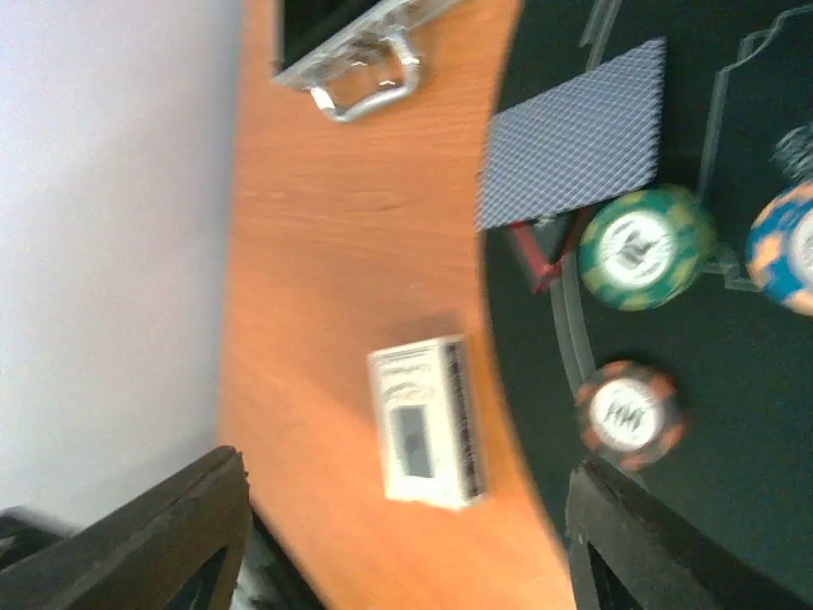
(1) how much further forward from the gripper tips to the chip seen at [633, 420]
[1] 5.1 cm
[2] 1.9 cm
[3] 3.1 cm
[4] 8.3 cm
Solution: [4] 8.3 cm
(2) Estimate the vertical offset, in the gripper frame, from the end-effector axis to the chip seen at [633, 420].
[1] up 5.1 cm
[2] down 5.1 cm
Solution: [2] down 5.1 cm
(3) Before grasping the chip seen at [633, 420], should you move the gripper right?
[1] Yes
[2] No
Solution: [1] Yes
